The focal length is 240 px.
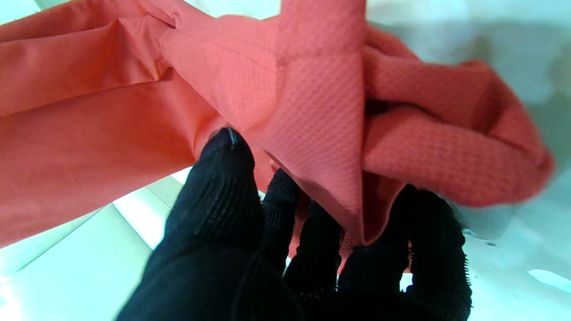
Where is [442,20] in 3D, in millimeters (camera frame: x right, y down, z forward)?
(46, -43, 73)

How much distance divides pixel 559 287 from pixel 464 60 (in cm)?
9.6

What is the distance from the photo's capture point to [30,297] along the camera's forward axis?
423 millimetres

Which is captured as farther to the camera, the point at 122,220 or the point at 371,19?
the point at 122,220

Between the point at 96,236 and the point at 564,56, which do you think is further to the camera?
the point at 96,236

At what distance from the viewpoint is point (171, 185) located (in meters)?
0.634

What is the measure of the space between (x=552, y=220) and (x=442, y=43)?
0.232ft

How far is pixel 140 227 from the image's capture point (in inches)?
21.30

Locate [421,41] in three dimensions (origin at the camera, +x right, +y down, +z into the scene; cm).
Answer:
(4.4, -4.1, 8.0)

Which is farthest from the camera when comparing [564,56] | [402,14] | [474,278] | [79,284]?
[79,284]

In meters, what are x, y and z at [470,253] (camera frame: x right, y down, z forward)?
(0.085, 0.042, 0.113)

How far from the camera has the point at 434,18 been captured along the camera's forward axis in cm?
7.4

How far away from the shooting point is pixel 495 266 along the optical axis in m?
0.107

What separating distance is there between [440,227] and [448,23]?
73 mm

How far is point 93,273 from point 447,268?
1.951 ft

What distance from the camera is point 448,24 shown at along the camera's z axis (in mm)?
72

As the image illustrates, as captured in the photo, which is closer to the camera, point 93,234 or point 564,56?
point 564,56

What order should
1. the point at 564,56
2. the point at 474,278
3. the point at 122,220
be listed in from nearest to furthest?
1. the point at 564,56
2. the point at 474,278
3. the point at 122,220

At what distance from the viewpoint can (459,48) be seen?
0.241 ft

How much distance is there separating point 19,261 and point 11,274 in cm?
2.5

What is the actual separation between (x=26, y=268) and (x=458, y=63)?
70.9cm

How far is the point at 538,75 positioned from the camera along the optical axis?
64mm

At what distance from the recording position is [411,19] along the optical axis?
3.09 inches
